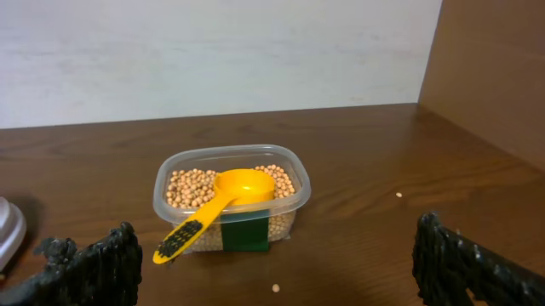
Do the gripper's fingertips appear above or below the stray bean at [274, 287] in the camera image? above
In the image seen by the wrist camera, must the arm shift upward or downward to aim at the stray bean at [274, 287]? down
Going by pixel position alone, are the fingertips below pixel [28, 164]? yes
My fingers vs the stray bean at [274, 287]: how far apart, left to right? right 0.4 cm
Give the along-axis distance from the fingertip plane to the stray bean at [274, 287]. roughly 11.4 cm
